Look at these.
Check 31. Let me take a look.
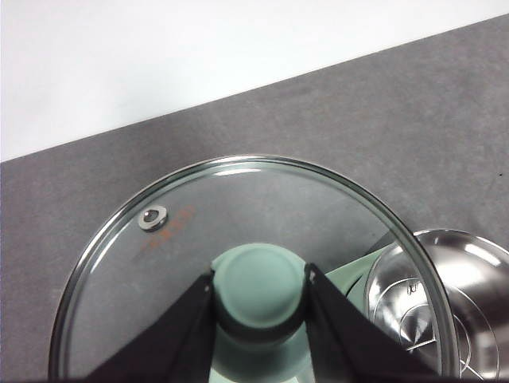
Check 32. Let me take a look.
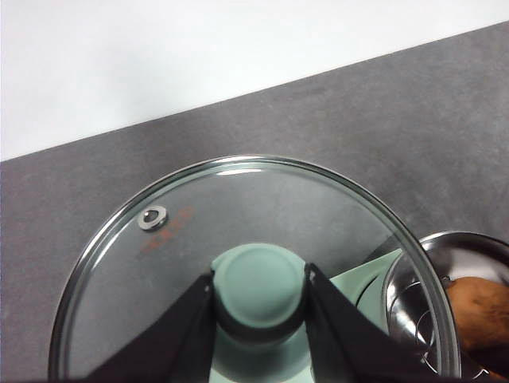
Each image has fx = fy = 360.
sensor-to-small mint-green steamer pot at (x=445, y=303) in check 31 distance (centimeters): 15
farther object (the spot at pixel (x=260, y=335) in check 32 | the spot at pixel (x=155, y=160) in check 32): spot at pixel (x=155, y=160) in check 32
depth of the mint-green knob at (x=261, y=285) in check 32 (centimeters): 11
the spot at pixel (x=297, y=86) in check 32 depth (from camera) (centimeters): 58
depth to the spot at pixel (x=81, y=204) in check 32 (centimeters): 45
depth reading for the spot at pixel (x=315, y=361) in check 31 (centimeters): 10
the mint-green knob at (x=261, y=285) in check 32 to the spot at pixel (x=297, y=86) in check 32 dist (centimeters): 51
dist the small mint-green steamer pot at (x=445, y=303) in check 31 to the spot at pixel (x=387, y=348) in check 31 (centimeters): 9
